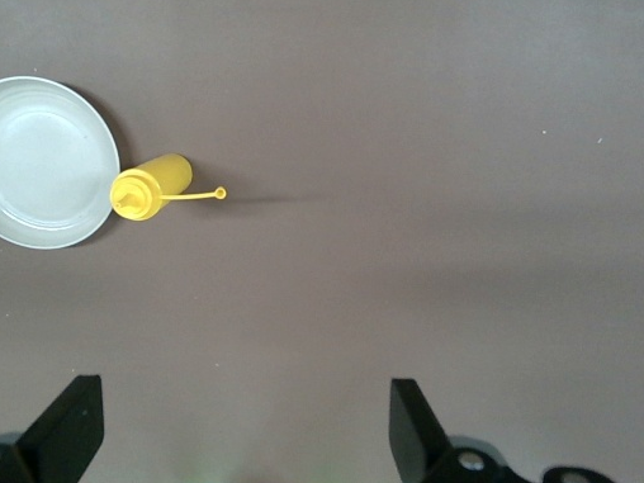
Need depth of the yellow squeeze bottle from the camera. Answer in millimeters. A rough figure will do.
433 mm

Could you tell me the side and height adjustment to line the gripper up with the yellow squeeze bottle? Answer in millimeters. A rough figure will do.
left 105 mm, up 45 mm

